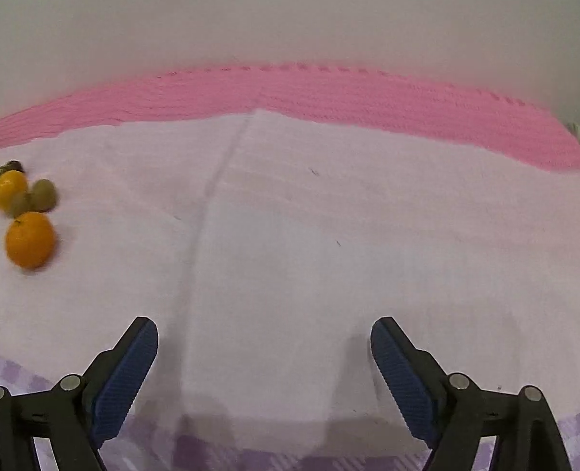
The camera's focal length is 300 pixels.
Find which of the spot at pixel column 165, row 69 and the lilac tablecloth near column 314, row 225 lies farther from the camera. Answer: the spot at pixel column 165, row 69
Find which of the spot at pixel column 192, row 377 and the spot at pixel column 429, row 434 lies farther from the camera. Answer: the spot at pixel column 192, row 377
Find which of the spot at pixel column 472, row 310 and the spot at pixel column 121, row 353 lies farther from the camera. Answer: the spot at pixel column 472, row 310
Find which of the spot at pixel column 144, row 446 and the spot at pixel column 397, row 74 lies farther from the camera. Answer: the spot at pixel column 397, row 74
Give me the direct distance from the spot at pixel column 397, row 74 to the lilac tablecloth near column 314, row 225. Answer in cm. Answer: 31.4 centimetres
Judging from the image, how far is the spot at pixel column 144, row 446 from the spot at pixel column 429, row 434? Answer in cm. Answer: 10.9 centimetres
